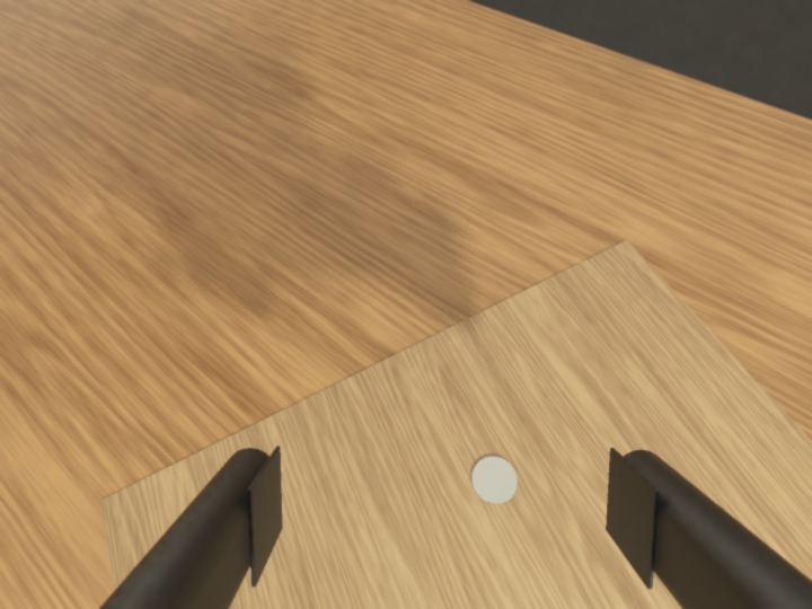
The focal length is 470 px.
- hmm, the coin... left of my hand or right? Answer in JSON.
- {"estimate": "right"}
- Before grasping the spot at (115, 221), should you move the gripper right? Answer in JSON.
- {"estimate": false}
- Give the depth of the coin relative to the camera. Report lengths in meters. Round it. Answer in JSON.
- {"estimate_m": 0.23}
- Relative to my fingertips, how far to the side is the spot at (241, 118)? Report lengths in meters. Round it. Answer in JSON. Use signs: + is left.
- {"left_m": 0.14}
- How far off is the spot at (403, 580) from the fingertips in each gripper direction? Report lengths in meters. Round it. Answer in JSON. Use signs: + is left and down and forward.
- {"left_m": 0.01, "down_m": 0.09, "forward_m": 0.08}
